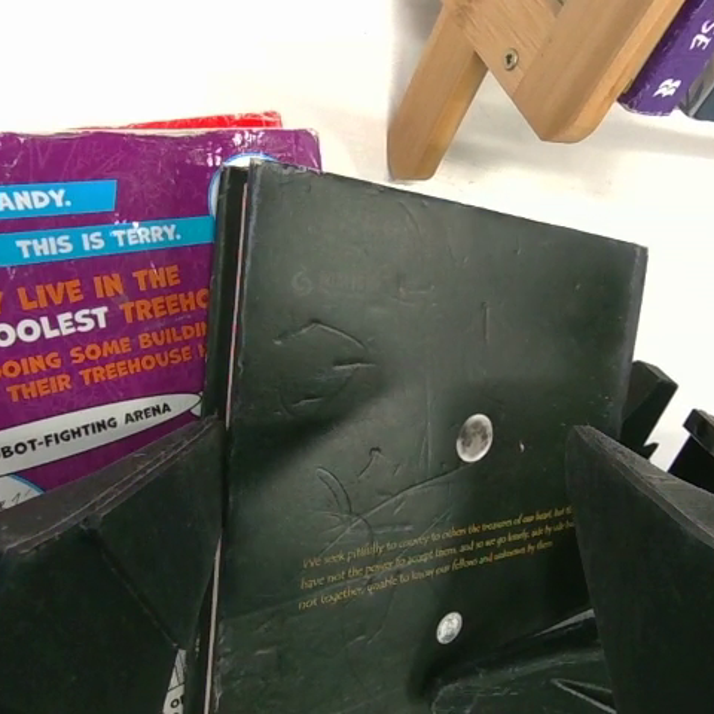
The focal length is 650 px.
Input: If the gripper and the purple book located at (665, 70) were listed in the camera's left-to-right order, would the purple book located at (665, 70) come first?
Output: no
Input: If a printed copy of the photo were rotated by 180 degrees once, where would the purple book located at (665, 70) be, right or left?
Output: left
